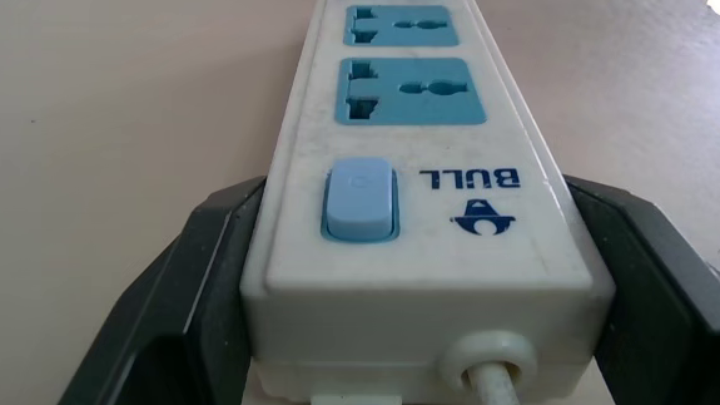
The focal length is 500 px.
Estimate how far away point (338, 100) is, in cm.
11.4
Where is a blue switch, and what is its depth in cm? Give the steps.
Location: (360, 208)
Opposite edges: (326, 199), (396, 199)
Span in the image = 396 - 326 = 70 px
Real span ~ 1.1 cm
Depth = focal length * real span / span in the image = 500 * 1.1 / 70 = 7.9 cm
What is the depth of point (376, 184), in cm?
8.3
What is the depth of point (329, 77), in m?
0.125
